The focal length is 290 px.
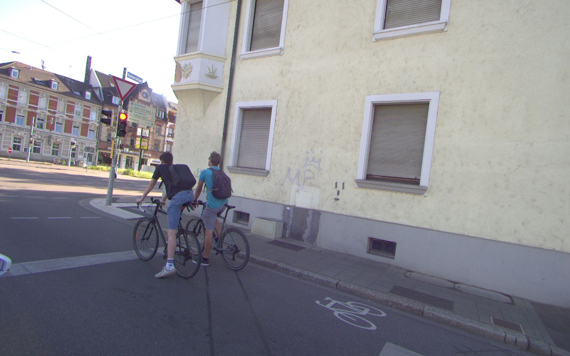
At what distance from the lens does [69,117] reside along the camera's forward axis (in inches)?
1981

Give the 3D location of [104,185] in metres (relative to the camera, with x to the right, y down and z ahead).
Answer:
(-11.25, -0.05, 18.17)

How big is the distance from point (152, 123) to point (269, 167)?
5.72 metres

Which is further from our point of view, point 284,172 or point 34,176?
point 34,176

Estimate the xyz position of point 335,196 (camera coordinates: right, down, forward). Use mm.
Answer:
(1188, 254, 7117)

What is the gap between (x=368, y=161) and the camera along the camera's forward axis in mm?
6869

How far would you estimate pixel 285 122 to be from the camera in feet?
26.1

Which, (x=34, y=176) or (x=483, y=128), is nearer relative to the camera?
(x=483, y=128)

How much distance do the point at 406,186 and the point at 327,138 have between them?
2.20 meters

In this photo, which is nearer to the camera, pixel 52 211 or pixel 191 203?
pixel 191 203

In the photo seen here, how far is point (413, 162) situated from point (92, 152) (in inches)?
2429

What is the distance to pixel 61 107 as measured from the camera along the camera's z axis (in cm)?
4936

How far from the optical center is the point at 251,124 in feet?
28.8

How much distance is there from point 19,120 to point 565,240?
62.2 metres

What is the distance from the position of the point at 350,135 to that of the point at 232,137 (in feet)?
12.3

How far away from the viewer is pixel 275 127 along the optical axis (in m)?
8.09

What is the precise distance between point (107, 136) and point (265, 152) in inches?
2307

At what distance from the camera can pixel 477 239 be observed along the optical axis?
5535 millimetres

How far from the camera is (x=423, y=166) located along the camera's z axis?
6.16 metres

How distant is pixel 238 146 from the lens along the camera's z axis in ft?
29.2

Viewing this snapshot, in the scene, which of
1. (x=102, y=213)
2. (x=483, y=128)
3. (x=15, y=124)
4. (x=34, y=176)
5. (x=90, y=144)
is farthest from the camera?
(x=90, y=144)

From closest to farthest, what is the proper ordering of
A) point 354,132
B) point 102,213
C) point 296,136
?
point 354,132 < point 296,136 < point 102,213

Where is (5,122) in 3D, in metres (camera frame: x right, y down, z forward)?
(-41.69, -9.00, 43.50)
